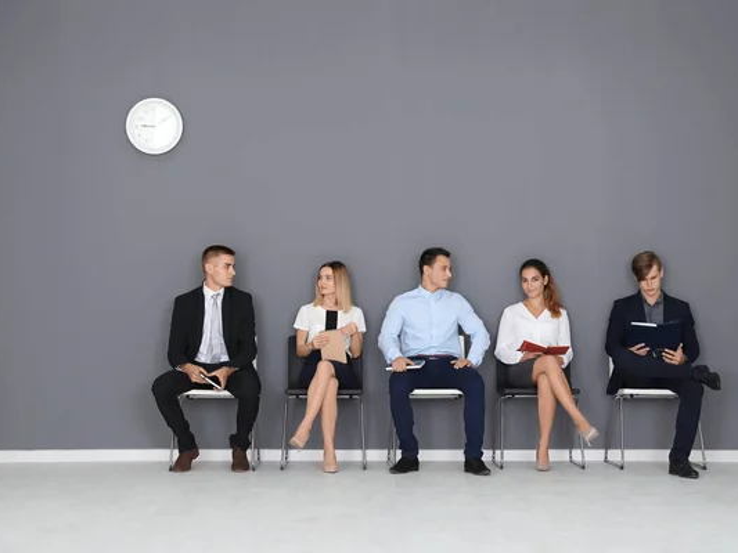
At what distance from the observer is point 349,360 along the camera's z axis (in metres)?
5.44

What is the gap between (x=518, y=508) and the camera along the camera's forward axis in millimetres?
3974

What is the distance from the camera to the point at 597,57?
5727mm

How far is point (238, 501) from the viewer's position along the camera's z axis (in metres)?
4.18

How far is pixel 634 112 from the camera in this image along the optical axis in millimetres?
5719

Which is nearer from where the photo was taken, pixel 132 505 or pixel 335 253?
pixel 132 505

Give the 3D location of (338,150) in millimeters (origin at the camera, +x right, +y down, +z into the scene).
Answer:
(-186, -776, 5746)

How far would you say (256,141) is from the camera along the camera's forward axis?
18.9 ft

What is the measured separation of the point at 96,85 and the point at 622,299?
3424 mm

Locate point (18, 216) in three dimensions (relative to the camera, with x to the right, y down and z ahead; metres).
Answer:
(-2.12, -0.36, 5.70)

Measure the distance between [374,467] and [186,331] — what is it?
4.34 ft

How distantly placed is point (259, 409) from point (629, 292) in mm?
2341

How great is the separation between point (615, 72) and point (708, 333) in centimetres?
169

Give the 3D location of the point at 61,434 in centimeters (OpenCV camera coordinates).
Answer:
(-184, 95, 563)

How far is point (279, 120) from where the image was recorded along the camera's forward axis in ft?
18.9

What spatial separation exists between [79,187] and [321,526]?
3.03m

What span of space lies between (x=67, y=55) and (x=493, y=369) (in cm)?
323

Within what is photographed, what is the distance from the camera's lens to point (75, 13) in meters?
5.75

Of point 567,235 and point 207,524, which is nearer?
point 207,524

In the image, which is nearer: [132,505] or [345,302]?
[132,505]

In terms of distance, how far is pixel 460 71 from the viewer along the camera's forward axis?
18.8ft
